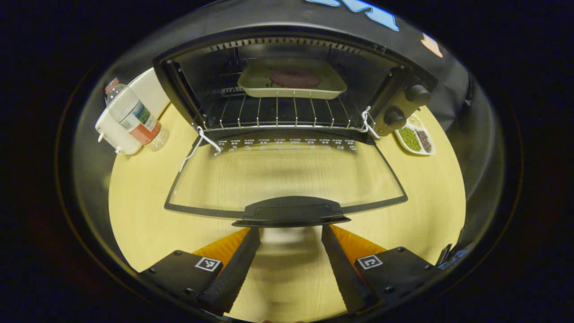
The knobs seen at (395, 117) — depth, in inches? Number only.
6.1

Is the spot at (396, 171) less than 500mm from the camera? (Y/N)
Y

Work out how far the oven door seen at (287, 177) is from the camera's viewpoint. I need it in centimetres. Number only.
20.0

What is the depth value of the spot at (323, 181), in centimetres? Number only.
19.9

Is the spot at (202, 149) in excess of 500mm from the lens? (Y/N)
N

